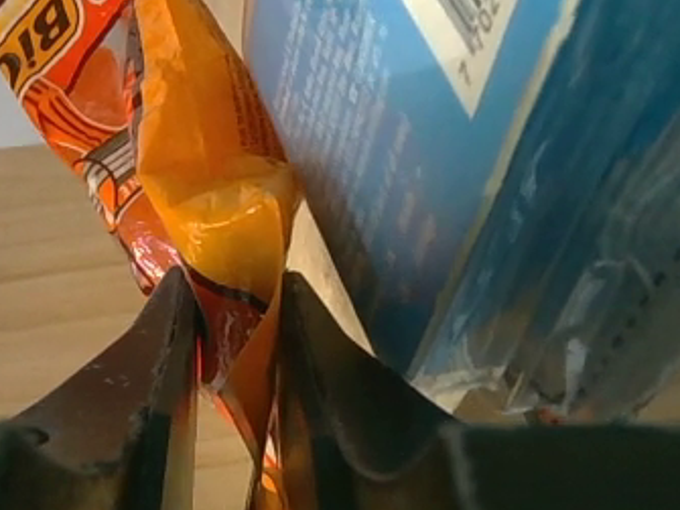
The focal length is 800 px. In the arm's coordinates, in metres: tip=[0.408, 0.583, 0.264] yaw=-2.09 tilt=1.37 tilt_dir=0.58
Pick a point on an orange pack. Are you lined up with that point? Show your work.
Orange pack: at (112, 55)
Where the gripper would land if it went straight down: (286, 285)
Gap right in the image ≈ -0.027 m
Gap up in the image ≈ 0.040 m
Image right, in the arm's axes = (cos(yaw), sin(yaw)) = (cos(-2.09), sin(-2.09)) = (-0.496, -0.868)
Image up, in the arm's axes = (-sin(yaw), cos(yaw)) = (0.868, -0.496)
Move = gap right · image right + gap up · image up = -0.027 · (-0.496, -0.868) + 0.040 · (0.868, -0.496) = (0.048, 0.004) m
Goal = tip + move = (0.408, 0.583) + (0.048, 0.004) = (0.456, 0.587) m
Distance to move = √(0.048² + 0.004²) = 0.048 m
Lined up (within 0.02 m)? 0.048 ≥ 0.02, so no
